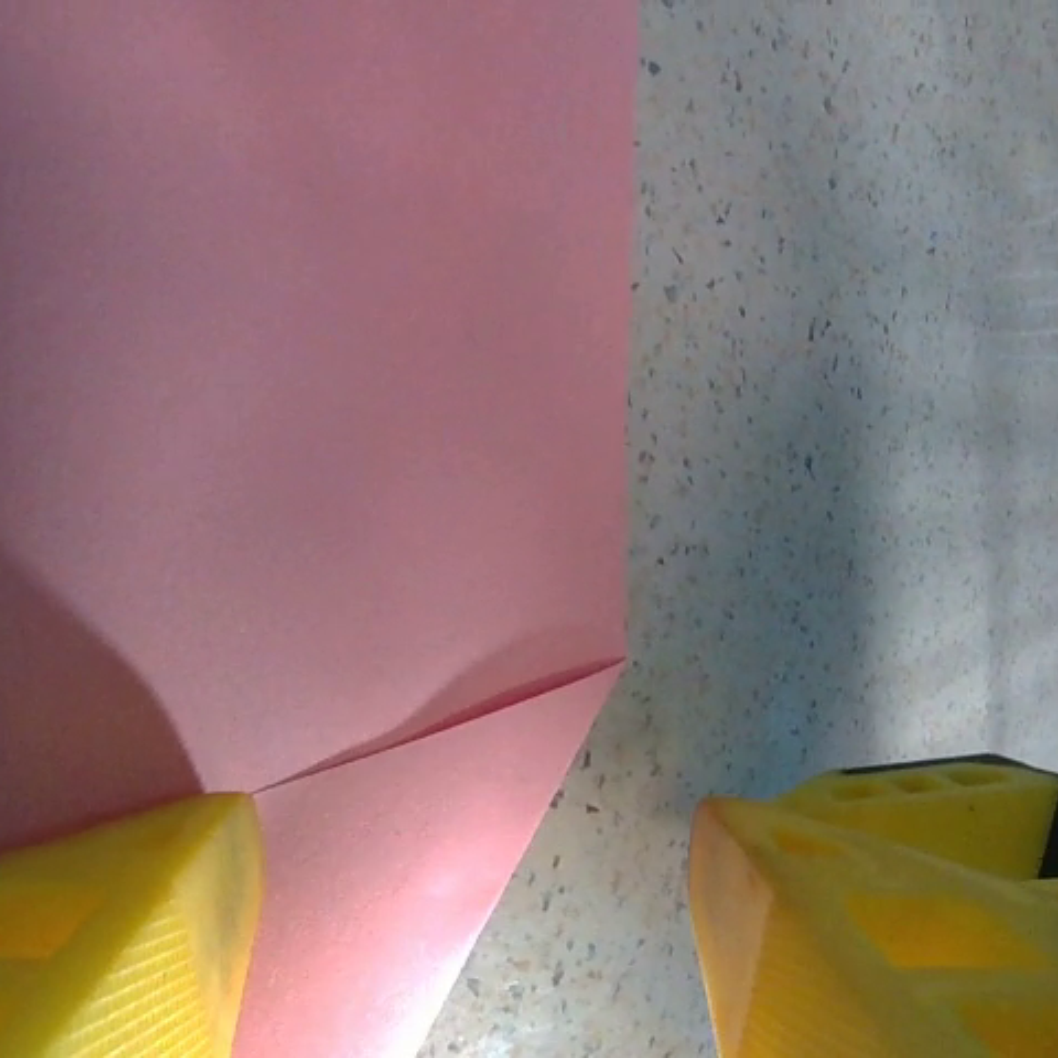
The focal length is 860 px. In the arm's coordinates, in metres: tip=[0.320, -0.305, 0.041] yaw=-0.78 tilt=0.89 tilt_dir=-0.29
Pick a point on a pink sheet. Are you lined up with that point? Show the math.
Pink sheet: at (252, 285)
Spot straight below the gripper: (327, 779)
Gap right in the picture ≈ -0.010 m
Gap up in the picture ≈ 0.062 m
Picture right, in the arm's axes = (cos(yaw), sin(yaw)) = (cos(-0.78), sin(-0.78)) = (0.711, -0.703)
Picture up, in the arm's axes = (-sin(yaw), cos(yaw)) = (0.703, 0.711)
Move = gap right × picture right + gap up × picture up = -0.010 × (0.711, -0.703) + 0.062 × (0.703, 0.711) = (0.036, 0.051) m
New position = tip + move = (0.320, -0.305) + (0.036, 0.051) = (0.356, -0.254) m
Distance to move = √(0.036² + 0.051²) = 0.062 m
Lined up (within 0.02 m)? 0.062 ≥ 0.02, so no
